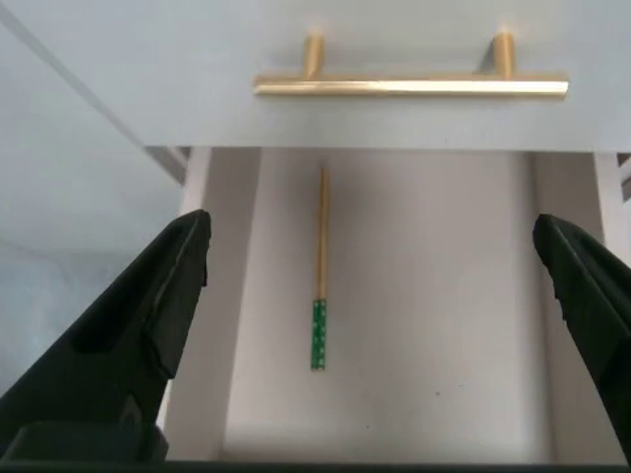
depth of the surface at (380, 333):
0.471 m
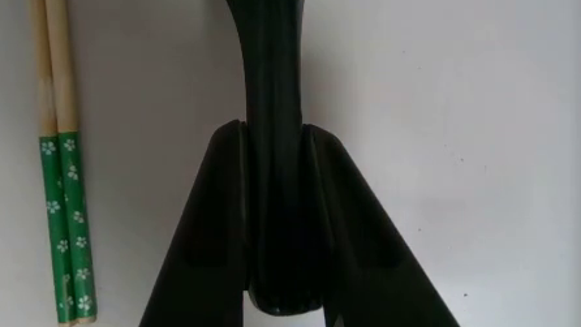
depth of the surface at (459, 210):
0.194 m
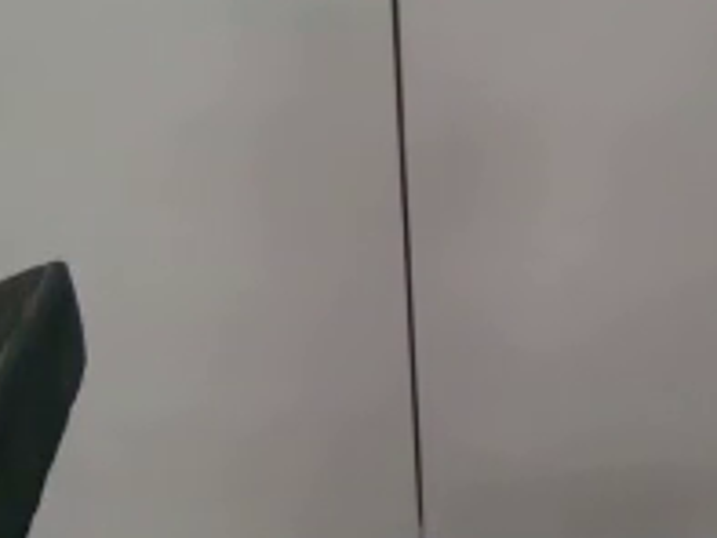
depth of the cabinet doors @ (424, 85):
0.534 m
